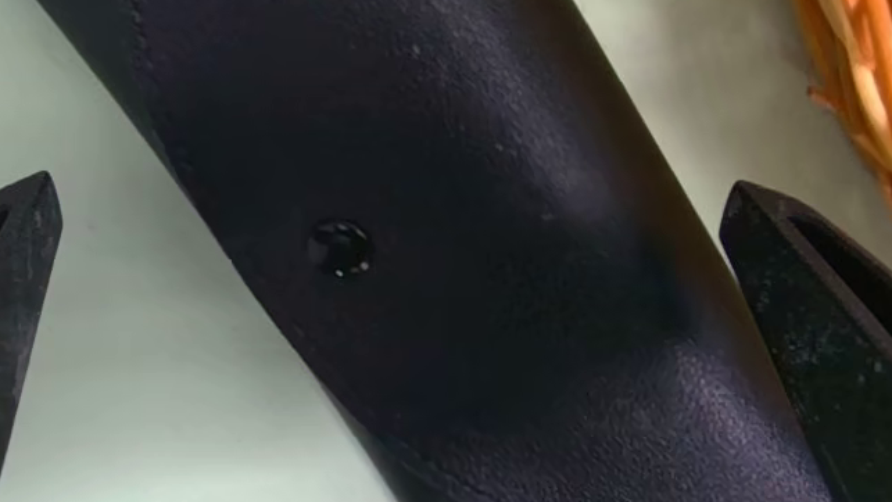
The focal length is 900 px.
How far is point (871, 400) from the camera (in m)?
0.087
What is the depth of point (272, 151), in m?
0.135
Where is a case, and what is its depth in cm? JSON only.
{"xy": [402, 185], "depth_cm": 13.4}
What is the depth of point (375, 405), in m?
0.145
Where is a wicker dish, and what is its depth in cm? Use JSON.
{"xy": [891, 74], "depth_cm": 11.5}
